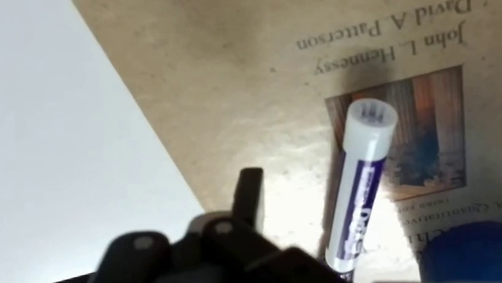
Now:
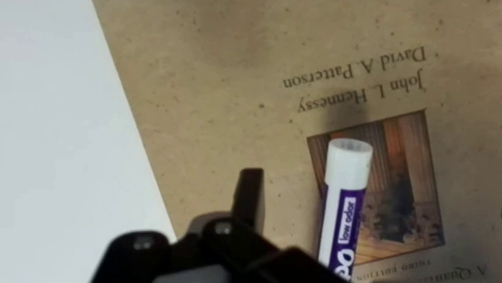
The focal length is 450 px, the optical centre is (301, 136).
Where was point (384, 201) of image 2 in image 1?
[406, 153]
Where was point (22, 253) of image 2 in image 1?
[40, 163]
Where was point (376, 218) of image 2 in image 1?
[397, 168]
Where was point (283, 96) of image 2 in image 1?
[297, 59]
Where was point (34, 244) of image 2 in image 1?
[50, 155]
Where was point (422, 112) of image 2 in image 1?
[458, 67]
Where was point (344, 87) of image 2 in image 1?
[369, 45]
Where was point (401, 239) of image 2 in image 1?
[421, 183]
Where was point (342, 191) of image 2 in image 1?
[360, 161]
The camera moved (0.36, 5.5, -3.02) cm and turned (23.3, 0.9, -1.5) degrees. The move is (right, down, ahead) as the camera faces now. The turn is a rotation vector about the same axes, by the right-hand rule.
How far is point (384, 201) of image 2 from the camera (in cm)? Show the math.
In image 1: (406, 153)
Lens distortion: small
With the camera's turn undone = (406, 153) rotated by (-23.3, -0.9, 1.5) degrees = (406, 353)
Shift in y = 353 − 201 = 152 px
Pixels from centre = 353 − 136 = 217 px
Depth = (focal length × move down − pixels from centre × move ahead) ÷ shift = (450 × 5.5 − 217 × (-3.02)) ÷ 152 = (2475 − (-655.34)) ÷ 152 = 3130.34 ÷ 152 = 20.6 cm
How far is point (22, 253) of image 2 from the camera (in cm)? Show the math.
In image 1: (40, 163)
Lens distortion: small
With the camera's turn undone = (40, 163) rotated by (-23.3, -0.9, 1.5) degrees = (-4, 356)
Shift in y = 356 − 253 = 103 px
Pixels from centre = 356 − 136 = 220 px
Depth = (focal length × move down − pixels from centre × move ahead) ÷ shift = (450 × 5.5 − 220 × (-3.02)) ÷ 103 = (2475 − (-664.4)) ÷ 103 = 3139.4 ÷ 103 = 30.5 cm
